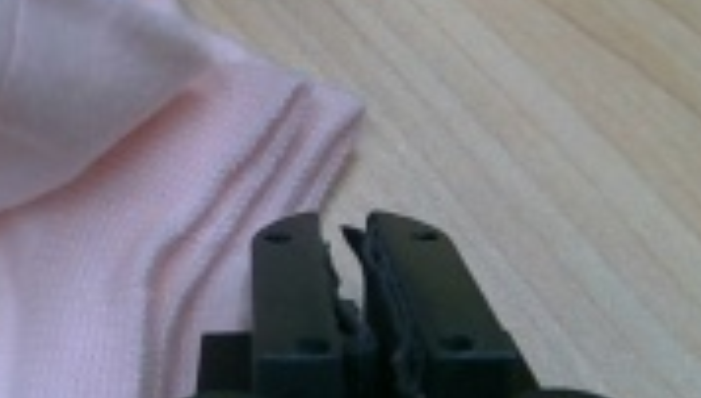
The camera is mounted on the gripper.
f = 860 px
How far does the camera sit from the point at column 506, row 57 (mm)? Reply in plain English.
Seen from the camera, the point at column 506, row 57 lies at a depth of 145 mm.
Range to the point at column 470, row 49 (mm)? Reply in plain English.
The z-distance from the camera to the point at column 470, row 49 is 146 mm.
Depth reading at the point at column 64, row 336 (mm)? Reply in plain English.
The camera sees the point at column 64, row 336 at a depth of 95 mm.
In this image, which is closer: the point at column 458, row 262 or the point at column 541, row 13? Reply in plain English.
Between the point at column 458, row 262 and the point at column 541, row 13, the lens is nearest to the point at column 458, row 262.
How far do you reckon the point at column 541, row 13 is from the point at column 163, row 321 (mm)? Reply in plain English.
The distance from the point at column 541, row 13 to the point at column 163, row 321 is 89 mm.
